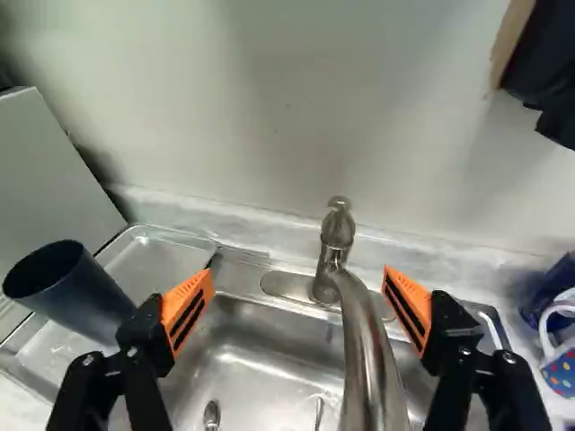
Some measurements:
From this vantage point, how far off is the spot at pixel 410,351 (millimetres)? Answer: It's roughly 371mm from the lens.
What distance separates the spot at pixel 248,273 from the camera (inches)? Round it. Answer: Estimated at 18in.
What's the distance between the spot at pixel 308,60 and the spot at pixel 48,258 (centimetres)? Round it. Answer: They're about 43cm apart.
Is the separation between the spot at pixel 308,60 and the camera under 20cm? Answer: No
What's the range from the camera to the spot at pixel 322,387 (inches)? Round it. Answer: Roughly 18in.
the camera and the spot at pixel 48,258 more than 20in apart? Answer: No
